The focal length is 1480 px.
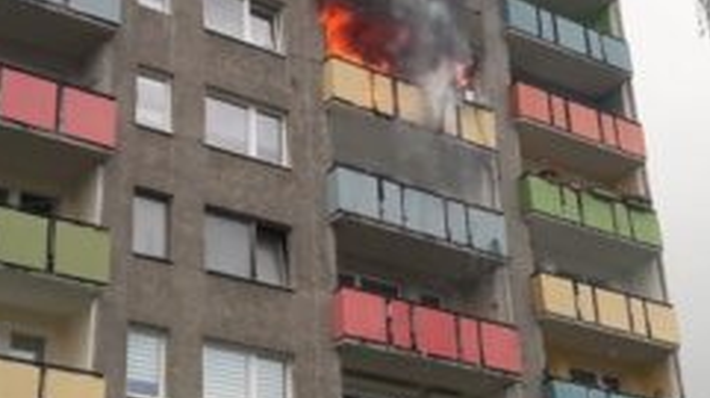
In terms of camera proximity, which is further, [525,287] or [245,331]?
[525,287]

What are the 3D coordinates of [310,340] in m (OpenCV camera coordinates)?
(-0.71, 2.29, 24.04)

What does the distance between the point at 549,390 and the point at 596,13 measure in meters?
11.5

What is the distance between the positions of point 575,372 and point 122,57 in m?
11.0

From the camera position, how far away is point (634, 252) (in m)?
30.7

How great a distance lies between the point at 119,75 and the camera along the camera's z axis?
2444 centimetres

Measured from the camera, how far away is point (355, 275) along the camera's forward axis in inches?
1060

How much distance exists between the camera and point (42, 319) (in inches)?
880

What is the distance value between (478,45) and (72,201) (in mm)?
10357

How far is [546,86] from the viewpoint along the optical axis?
109ft

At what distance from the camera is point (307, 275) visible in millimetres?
24669

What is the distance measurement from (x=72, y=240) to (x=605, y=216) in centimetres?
1220

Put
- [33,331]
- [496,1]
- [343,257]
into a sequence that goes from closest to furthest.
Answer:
1. [33,331]
2. [343,257]
3. [496,1]

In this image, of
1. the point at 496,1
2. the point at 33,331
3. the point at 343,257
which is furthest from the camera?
the point at 496,1

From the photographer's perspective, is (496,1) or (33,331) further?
(496,1)

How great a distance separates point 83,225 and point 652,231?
43.9 ft

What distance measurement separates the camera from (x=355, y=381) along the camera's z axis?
25483 millimetres

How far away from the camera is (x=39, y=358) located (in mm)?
22166

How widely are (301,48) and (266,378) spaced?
6909mm

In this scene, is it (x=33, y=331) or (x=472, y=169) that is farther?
(x=472, y=169)

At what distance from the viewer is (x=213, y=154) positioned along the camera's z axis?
24769mm

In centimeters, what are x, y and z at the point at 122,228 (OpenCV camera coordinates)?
(-357, 45, 2291)

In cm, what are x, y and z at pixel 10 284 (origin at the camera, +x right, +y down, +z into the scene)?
(-497, 123, 2154)
